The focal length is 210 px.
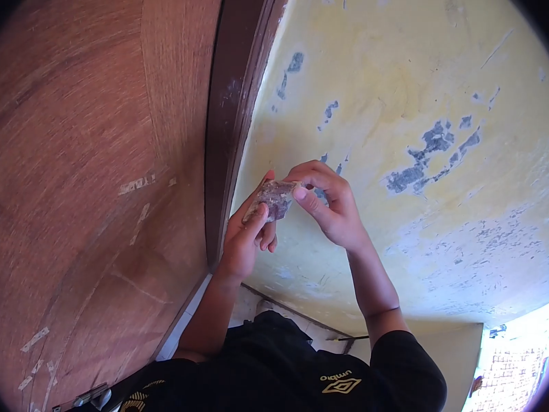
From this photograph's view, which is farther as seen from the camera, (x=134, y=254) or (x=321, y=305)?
(x=321, y=305)

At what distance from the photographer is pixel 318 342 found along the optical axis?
1303 mm

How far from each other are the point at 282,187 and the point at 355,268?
201mm

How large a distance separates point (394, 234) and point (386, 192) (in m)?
0.129

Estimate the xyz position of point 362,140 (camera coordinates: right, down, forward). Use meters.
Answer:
(0.147, -0.110, 0.321)

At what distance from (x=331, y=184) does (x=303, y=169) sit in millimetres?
49

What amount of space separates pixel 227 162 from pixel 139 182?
0.193 metres

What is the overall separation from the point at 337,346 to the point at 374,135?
1598mm

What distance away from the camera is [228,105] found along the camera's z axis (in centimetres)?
30.9

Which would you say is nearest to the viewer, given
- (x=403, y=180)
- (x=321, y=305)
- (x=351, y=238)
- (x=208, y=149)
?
(x=351, y=238)

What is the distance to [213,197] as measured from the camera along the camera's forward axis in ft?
1.821

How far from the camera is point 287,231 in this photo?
0.636m

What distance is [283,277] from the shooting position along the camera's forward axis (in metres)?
0.933

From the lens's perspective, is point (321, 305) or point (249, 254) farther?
point (321, 305)

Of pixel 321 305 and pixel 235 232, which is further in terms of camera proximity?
pixel 321 305

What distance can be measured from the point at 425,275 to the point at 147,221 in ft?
2.349

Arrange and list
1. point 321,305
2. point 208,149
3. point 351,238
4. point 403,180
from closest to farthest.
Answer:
point 351,238, point 403,180, point 208,149, point 321,305

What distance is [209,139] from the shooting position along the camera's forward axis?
386 mm

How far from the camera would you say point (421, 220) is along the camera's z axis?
1.201ft

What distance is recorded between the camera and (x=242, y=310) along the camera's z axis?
4.405 feet

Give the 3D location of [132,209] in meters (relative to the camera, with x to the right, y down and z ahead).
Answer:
(-0.223, 0.003, 0.277)

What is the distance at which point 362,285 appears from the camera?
0.354 meters

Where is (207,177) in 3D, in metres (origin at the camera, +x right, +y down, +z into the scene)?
(-0.162, -0.071, 0.493)
